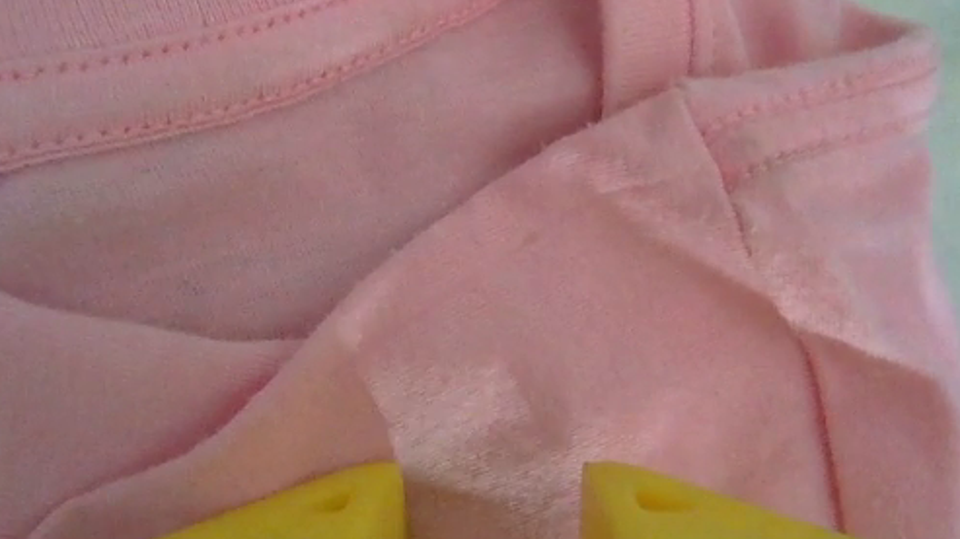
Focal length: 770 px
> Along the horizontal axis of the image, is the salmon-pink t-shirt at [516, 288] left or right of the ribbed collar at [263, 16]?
Right
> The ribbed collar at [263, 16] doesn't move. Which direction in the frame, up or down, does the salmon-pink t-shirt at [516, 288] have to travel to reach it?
Up
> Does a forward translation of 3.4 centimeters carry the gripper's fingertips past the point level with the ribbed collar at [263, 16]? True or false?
True
